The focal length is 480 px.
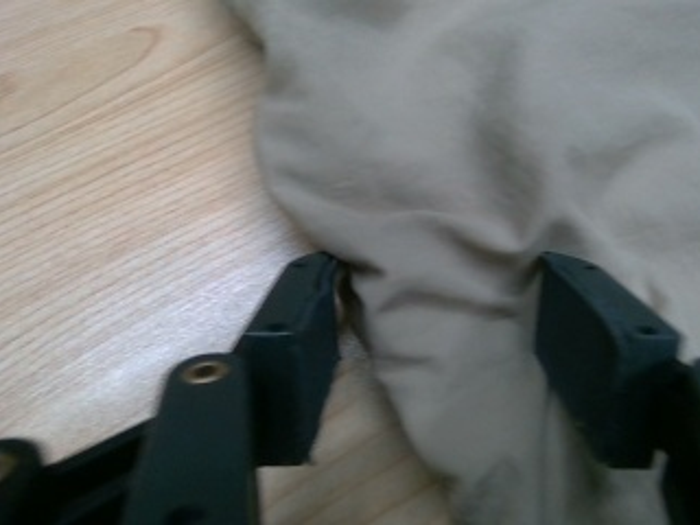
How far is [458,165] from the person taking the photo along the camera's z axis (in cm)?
10.5

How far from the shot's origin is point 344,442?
102 millimetres

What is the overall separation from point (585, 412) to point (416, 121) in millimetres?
72

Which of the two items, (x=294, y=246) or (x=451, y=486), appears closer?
(x=451, y=486)

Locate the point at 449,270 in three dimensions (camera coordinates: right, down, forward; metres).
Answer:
(0.020, 0.002, 0.096)

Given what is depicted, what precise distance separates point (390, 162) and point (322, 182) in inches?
0.61

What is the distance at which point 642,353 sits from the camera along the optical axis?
0.063m

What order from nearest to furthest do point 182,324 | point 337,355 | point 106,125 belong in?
point 337,355, point 182,324, point 106,125

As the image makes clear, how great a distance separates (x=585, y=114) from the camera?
0.112 metres

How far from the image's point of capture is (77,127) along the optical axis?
136 mm

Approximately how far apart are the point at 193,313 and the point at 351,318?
41 millimetres

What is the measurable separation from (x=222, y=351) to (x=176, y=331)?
12 mm

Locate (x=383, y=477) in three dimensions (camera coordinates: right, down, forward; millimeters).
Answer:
(7, 45, 99)

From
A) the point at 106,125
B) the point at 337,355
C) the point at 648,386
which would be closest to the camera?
the point at 648,386

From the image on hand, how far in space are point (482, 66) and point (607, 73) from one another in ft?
0.116

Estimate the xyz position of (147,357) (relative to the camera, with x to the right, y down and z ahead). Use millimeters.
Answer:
(-45, 21, 110)

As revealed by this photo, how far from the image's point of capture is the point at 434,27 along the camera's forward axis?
12.6 cm

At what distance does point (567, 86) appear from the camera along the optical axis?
0.381 ft

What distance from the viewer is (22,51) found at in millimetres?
147

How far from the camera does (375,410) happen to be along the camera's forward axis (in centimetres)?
9.9

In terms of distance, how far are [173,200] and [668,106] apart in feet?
0.435

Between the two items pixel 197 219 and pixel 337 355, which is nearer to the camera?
pixel 337 355

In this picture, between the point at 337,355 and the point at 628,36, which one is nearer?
the point at 337,355
